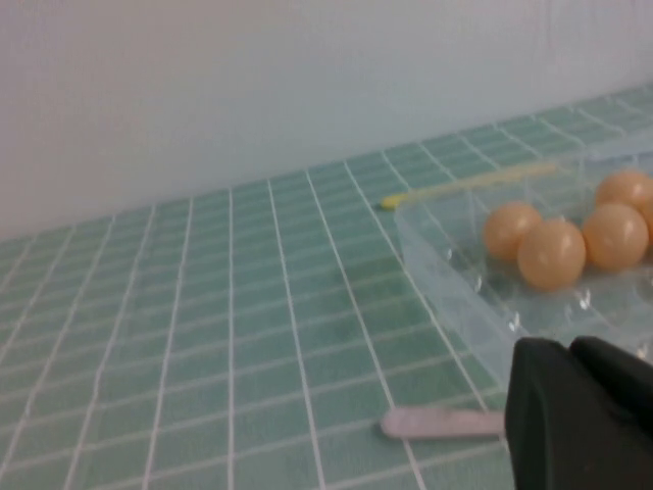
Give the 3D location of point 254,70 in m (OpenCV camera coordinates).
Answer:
(-0.086, -0.211, 0.724)

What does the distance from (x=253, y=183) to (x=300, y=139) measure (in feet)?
0.27

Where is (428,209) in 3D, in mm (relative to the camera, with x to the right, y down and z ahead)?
(80, -34, 498)

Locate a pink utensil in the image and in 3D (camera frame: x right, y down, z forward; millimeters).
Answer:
(439,421), at (59, 91, 335)

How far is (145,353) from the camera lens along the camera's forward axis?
47.3 cm

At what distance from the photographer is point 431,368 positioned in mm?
385

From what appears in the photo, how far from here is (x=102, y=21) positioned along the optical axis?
67.7 cm

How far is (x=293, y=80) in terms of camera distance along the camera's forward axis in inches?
28.95

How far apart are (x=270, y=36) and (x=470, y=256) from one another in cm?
38.2

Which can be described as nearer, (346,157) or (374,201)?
(374,201)

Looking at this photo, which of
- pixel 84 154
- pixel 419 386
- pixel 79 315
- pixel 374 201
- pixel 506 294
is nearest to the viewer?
pixel 419 386

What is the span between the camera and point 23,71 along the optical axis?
68.7 centimetres

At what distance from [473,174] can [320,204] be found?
6.51 inches

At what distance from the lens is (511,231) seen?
1.461 feet

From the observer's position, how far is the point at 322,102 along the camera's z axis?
75.2 centimetres

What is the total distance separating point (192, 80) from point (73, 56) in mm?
127

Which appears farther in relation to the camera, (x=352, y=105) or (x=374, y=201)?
(x=352, y=105)

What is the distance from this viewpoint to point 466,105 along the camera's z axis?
2.568ft
